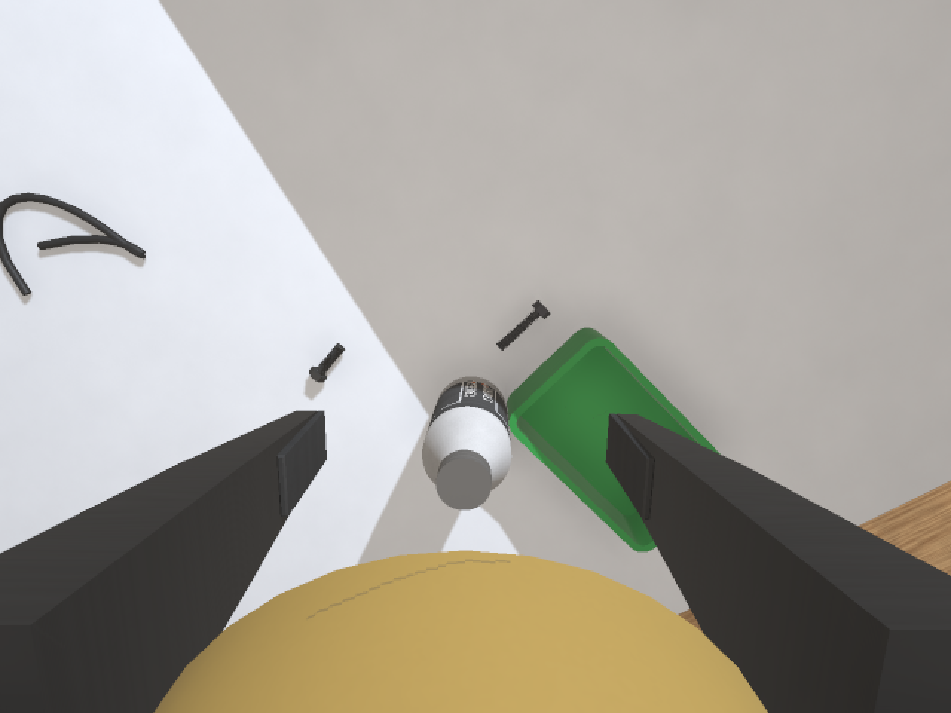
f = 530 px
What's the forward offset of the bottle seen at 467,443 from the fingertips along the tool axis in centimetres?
13 centimeters
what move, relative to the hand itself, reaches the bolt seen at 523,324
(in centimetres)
Right 4 centimeters; up 0 centimeters; forward 23 centimeters
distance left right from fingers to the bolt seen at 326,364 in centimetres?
Left 11 centimeters
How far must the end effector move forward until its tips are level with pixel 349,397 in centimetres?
24 centimeters
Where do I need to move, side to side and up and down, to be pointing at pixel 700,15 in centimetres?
Right 16 centimeters; up 21 centimeters
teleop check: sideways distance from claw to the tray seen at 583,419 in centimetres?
Right 9 centimeters
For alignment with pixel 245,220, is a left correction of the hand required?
Yes
